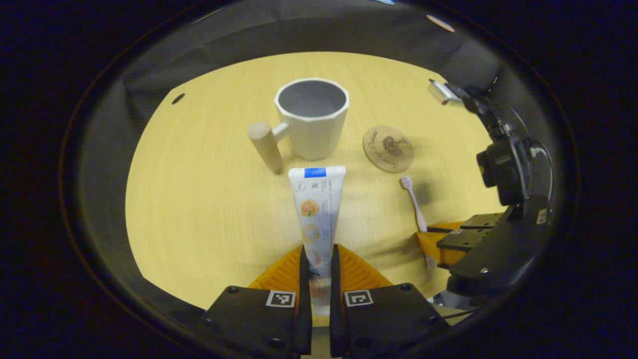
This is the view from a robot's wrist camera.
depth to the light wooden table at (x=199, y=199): 0.218 metres
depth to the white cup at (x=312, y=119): 0.148 metres
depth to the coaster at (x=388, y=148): 0.250 metres
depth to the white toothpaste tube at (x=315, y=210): 0.096 metres
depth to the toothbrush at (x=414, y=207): 0.222 metres
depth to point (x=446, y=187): 0.236 metres
